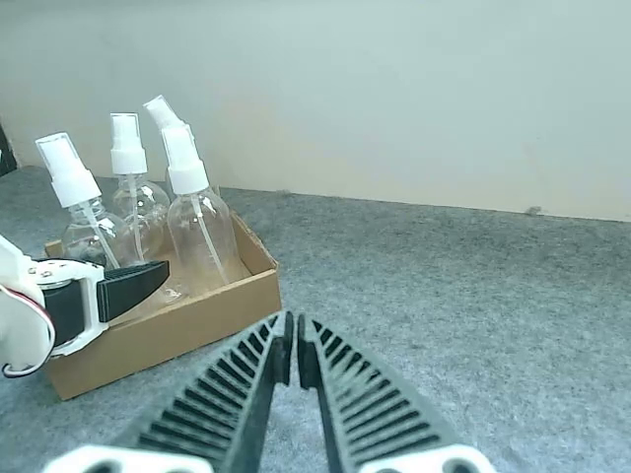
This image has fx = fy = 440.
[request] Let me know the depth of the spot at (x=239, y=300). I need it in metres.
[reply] 0.304 metres
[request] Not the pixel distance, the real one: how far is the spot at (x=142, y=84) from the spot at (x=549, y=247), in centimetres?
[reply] 47.1 centimetres
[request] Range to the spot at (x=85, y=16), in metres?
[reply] 0.507 metres
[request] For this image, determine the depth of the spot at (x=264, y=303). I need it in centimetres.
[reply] 31.6 centimetres
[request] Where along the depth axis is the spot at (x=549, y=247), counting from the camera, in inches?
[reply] 14.9 inches
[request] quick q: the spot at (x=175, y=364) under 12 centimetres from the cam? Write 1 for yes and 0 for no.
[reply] 0
